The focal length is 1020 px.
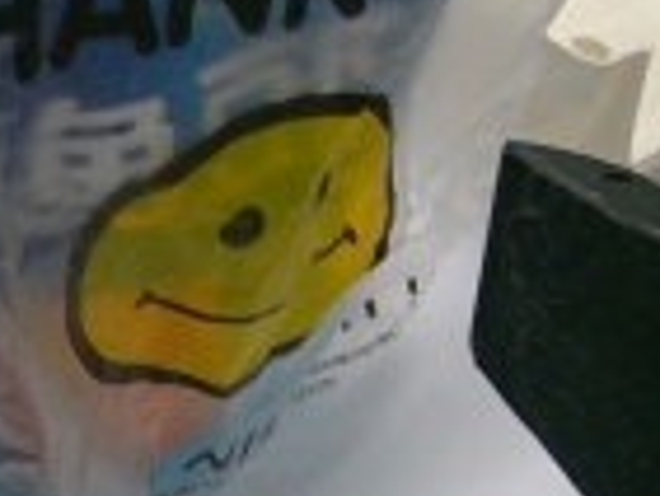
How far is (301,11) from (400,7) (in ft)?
0.108

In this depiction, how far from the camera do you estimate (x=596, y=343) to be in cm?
10.1

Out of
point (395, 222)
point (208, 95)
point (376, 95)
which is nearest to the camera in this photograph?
point (208, 95)

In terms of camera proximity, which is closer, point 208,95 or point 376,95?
point 208,95

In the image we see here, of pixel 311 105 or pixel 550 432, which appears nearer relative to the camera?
pixel 550 432

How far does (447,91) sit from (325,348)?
0.291ft

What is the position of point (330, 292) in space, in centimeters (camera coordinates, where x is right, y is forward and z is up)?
(-0.1, 29.5, -1.3)

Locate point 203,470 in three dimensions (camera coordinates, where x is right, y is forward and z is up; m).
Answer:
(-0.038, 0.307, -0.067)

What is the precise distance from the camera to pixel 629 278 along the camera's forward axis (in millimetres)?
96

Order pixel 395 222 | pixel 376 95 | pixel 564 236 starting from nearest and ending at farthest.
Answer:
1. pixel 564 236
2. pixel 376 95
3. pixel 395 222

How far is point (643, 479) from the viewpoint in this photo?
0.312 ft

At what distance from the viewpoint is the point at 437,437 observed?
37.4cm

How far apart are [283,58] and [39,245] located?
67mm

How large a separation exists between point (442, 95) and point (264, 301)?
0.077m

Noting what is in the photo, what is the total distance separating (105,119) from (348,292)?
0.121 meters

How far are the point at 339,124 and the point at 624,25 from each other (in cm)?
41.5

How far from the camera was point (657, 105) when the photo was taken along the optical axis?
0.566 meters

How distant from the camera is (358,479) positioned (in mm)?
351

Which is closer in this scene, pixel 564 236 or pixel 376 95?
pixel 564 236

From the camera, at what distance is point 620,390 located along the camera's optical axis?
9.8cm

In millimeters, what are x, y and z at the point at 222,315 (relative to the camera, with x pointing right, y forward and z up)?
(-28, 257, -17)

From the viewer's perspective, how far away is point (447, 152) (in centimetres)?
31.4

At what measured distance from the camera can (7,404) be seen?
0.224 m
